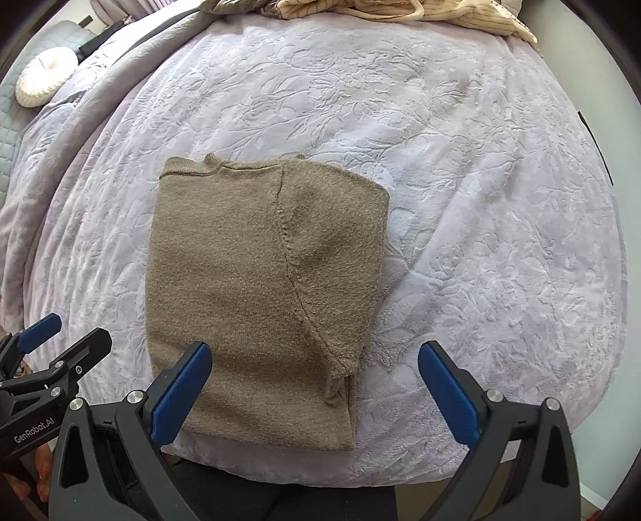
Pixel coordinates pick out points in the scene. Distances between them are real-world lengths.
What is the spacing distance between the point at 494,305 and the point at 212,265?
27.3 cm

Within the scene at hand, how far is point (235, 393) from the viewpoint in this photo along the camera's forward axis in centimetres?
18.8

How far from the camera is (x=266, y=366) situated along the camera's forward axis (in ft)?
0.621

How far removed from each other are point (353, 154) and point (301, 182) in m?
0.088

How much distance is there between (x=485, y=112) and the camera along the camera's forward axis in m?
0.232

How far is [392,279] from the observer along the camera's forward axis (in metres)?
0.221

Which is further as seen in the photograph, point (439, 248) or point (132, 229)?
point (132, 229)

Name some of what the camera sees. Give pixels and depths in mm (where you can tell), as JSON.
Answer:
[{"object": "round white cushion", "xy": [43, 76]}, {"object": "small olive-brown knit sweater", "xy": [256, 280], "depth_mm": 194}, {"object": "embossed lilac bedspread", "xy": [480, 200], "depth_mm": 225}]

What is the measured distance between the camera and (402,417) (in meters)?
0.194

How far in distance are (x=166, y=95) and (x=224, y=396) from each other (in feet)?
1.571

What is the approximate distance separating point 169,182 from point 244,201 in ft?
0.325

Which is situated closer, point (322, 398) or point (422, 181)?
point (322, 398)

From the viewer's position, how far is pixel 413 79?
0.821ft

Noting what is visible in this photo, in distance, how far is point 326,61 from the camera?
26.2 centimetres

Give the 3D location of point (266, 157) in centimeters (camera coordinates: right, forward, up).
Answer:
(-5.6, 26.1, 13.5)

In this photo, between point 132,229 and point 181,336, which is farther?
point 132,229

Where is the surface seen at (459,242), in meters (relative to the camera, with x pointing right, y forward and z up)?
(0.149, 0.220, 0.031)

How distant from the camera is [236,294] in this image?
19.4 centimetres
